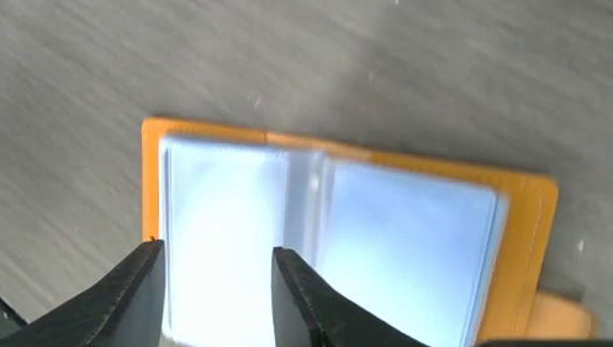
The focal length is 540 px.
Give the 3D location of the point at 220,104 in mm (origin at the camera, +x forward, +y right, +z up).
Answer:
(218, -36, 28)

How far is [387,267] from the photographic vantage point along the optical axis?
19.2 cm

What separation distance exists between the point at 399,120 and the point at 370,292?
0.062 meters

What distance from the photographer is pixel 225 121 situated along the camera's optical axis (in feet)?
0.716

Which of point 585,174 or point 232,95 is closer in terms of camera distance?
point 585,174

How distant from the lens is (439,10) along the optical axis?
0.182m

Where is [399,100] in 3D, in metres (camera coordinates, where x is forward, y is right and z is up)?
(0.193, 0.031, 0.025)

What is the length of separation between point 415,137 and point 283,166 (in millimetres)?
48

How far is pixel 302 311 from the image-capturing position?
95 mm

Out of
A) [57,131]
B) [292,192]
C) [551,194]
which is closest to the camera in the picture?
[551,194]

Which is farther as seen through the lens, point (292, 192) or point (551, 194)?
point (292, 192)

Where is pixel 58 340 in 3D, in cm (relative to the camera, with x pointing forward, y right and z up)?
(7.5, -3.7, -2.5)

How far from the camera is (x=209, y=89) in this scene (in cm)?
21.8

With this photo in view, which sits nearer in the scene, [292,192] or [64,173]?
[292,192]

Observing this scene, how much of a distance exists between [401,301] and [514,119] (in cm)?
7.1

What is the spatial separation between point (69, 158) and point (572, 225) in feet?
0.709

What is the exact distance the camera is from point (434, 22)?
7.23 inches

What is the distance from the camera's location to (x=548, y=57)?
0.175 m

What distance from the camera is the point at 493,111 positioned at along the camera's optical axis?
0.184 m

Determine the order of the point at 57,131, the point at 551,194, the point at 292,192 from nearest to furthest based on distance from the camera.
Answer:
the point at 551,194 < the point at 292,192 < the point at 57,131

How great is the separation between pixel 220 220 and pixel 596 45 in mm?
139

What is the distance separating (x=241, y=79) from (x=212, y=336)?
0.365 feet

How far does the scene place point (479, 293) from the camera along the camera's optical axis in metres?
0.181
